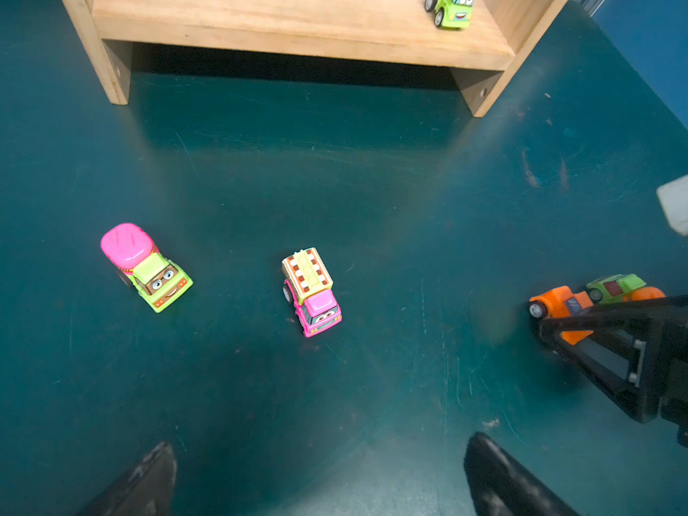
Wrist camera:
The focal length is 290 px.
the spot at [2, 344] camera depth: 0.151 metres
the spot at [192, 111] or the spot at [449, 381] farther away: the spot at [192, 111]
far object the spot at [75, 311] vs the spot at [557, 425]: the spot at [557, 425]
point-to-point distance the spot at [449, 381]–the spot at [557, 425]: 0.090 metres
the spot at [486, 313] range from camera: 0.254 metres
camera depth of the spot at [459, 388]: 0.217 metres
